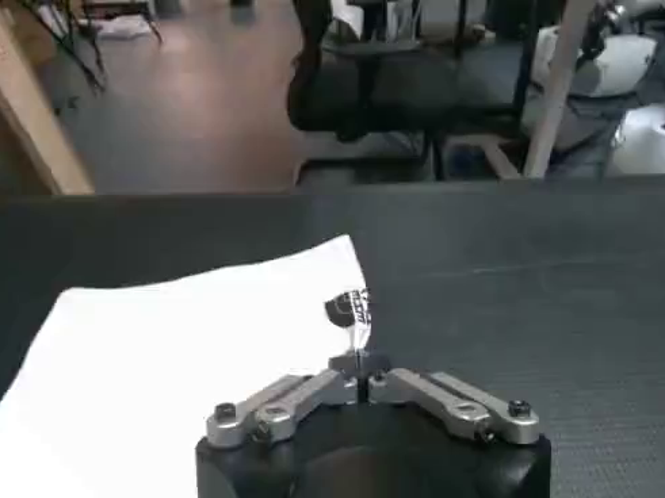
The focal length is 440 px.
> Okay, point <94, 477> versus the shirt located at <172, 366>: which one's closer to the camera?
It's point <94, 477>.
> Estimate, in the real 3D scene, the distance from the shirt located at <172, 366> to point <660, 332>.
Around 0.241 m, point to point.
> how far away is point <174, 414> from the camera in this shot
It's roughly 0.201 m from the lens.
> Find out if point <564, 287> is farther than 0.6 m from the camera
Reply YES or NO.
NO
> From where the camera is, is point <465, 276> the more distant one compared to point <103, 401>? Reply YES or NO.
YES
